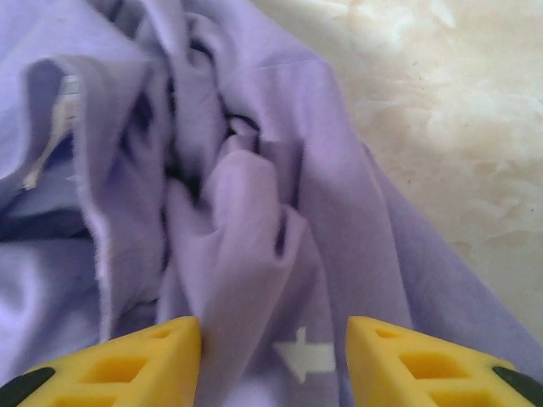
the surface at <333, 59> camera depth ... 18.8cm
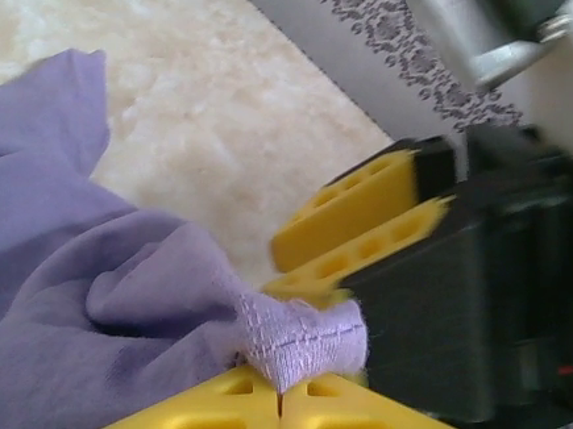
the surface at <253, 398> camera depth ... 7.8cm
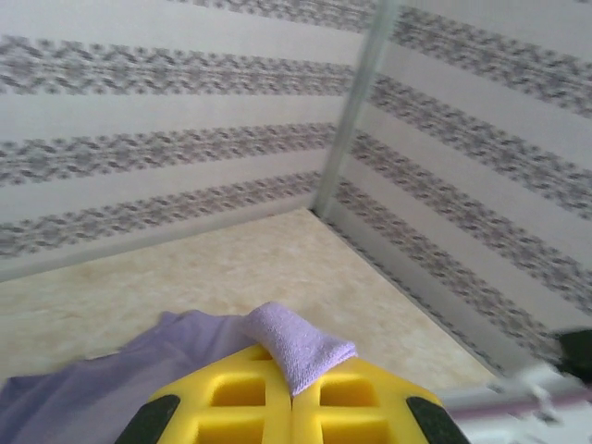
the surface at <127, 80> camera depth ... 53.9cm
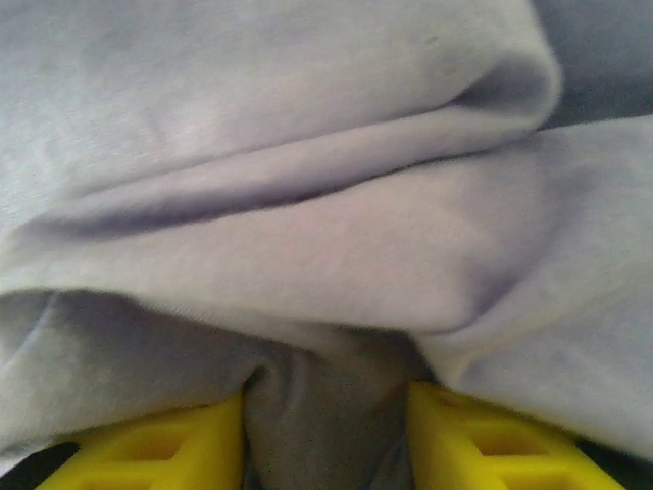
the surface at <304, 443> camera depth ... 7.7cm
